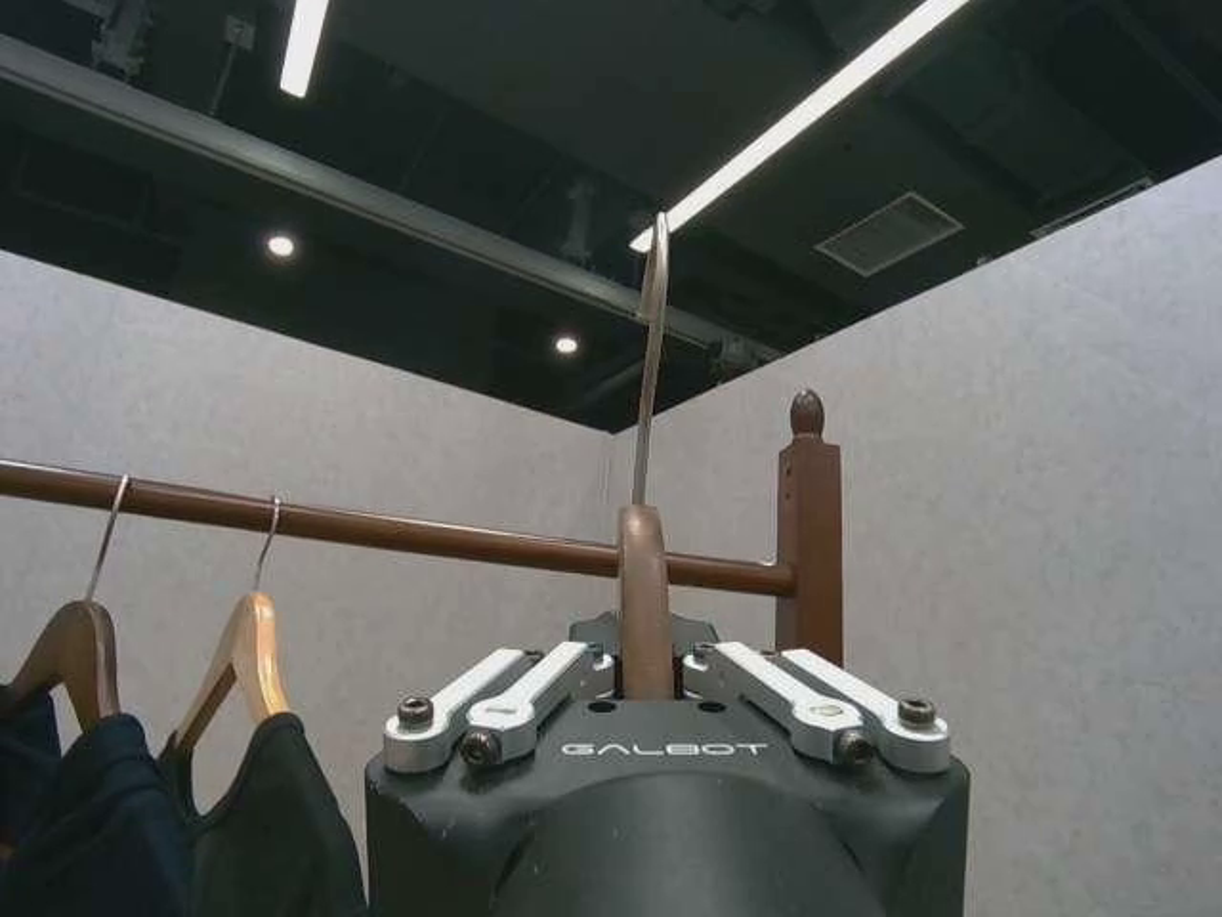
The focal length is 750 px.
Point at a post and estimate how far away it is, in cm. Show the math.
Position in the image: (808, 476)
Edge pixels: (778, 527), (841, 527)
Size in pixels = 841 - 778 = 63 px
True size ≈ 4.6 cm
Distance from the camera = focal length * true size / size in pixels = 750 * 4.6 / 63 = 54.8 cm
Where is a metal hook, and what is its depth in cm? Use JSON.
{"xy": [117, 501], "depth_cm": 46.9}
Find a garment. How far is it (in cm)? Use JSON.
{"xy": [273, 845], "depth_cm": 30.9}
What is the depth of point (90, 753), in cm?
38.8
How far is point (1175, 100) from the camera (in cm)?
337.5
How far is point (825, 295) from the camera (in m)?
4.882
